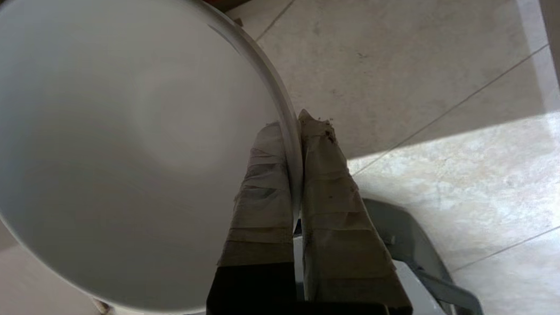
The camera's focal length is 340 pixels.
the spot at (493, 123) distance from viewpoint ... 629 mm
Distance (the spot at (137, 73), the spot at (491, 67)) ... 622 mm
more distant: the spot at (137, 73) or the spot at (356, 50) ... The spot at (356, 50)
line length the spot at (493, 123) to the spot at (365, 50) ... 266 mm
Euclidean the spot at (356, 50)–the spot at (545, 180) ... 436 mm
